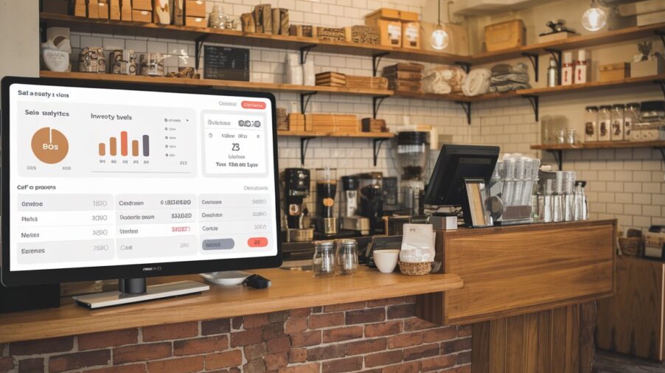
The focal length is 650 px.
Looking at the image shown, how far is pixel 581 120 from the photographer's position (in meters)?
6.07

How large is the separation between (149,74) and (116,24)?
1.37ft

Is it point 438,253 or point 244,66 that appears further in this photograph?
point 244,66

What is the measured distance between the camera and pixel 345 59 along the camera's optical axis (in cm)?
615

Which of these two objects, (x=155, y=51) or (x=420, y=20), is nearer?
(x=155, y=51)

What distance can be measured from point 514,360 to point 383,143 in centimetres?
337

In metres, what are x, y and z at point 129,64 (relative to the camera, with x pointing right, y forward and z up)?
(-1.51, 4.82, 0.90)

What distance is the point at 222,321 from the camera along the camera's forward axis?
7.50 feet

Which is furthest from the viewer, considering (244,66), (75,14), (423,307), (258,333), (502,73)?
(502,73)

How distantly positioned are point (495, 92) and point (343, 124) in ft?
5.78

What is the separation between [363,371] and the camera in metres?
2.67

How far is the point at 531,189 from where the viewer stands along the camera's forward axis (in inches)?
126

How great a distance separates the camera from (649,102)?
17.5ft

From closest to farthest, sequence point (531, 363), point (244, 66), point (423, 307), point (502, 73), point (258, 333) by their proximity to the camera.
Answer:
1. point (258, 333)
2. point (423, 307)
3. point (531, 363)
4. point (244, 66)
5. point (502, 73)

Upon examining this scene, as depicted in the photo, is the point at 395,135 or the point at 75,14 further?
the point at 395,135

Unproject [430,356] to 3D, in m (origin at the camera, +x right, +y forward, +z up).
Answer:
(0.44, 2.91, -0.76)

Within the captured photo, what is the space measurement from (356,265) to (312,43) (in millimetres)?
3343

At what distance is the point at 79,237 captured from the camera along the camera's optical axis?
188 cm

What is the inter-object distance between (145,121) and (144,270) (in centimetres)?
46

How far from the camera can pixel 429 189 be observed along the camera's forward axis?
2996 millimetres

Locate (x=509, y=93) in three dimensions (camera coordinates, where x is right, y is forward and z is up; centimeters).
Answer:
(172, 636, 90)

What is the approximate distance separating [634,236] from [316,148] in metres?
2.82

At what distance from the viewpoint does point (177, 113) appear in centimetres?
206
